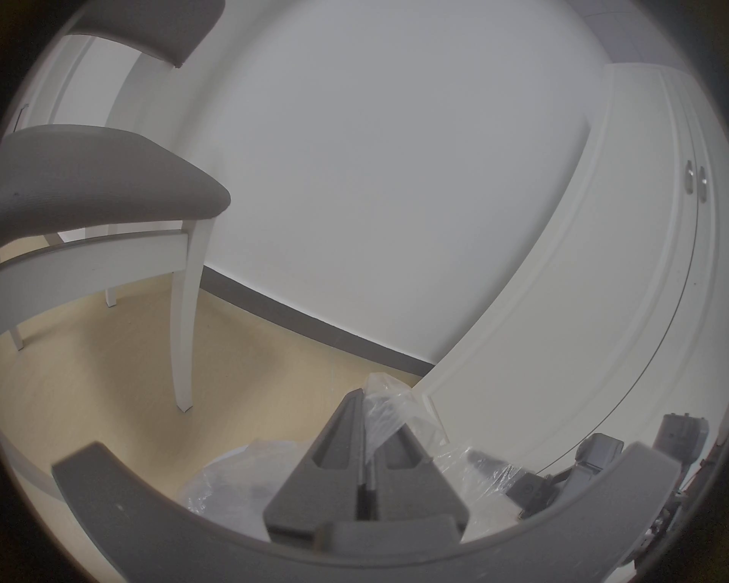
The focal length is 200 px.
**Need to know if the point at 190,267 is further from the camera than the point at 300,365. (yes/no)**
No.

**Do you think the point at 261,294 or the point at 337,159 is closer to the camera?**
point at 337,159

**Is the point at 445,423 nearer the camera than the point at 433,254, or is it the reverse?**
point at 445,423

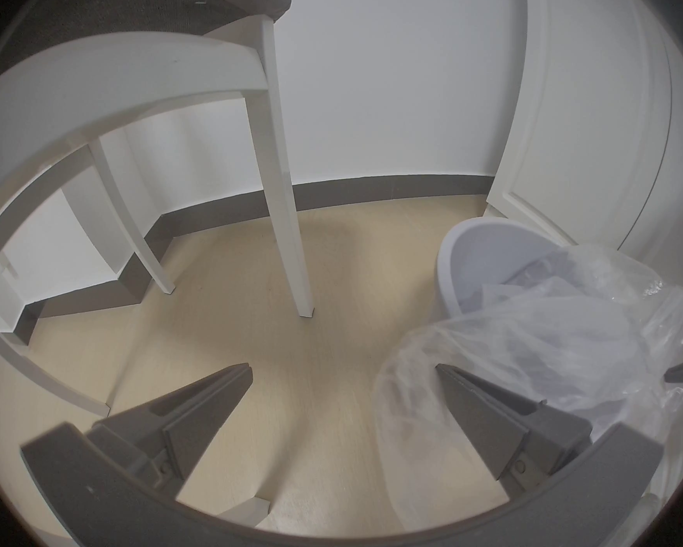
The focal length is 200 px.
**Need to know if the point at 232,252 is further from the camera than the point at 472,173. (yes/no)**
No.

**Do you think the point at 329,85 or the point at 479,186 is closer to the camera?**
point at 329,85

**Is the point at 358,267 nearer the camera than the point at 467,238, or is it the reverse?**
point at 467,238

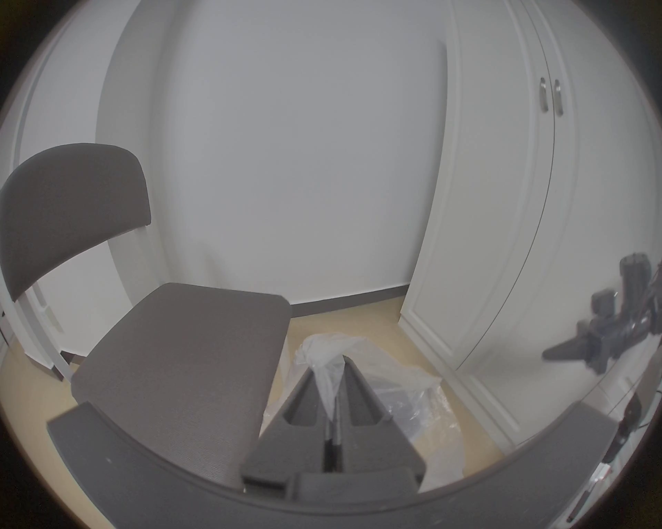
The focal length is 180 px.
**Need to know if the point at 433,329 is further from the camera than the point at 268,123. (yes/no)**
Yes.

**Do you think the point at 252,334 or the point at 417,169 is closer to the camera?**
point at 252,334

